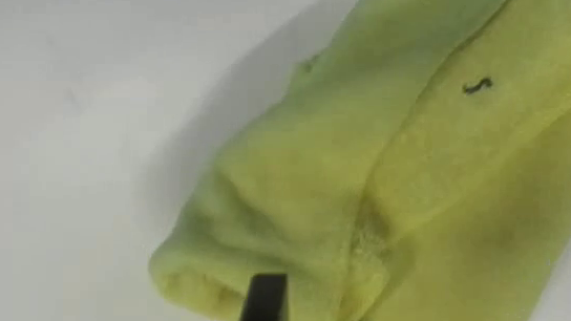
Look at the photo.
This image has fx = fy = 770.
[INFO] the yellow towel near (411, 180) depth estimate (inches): 11.4
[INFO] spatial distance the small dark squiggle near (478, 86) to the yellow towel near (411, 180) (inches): 1.7
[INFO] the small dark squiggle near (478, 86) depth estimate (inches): 10.7
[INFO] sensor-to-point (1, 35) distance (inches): 12.9
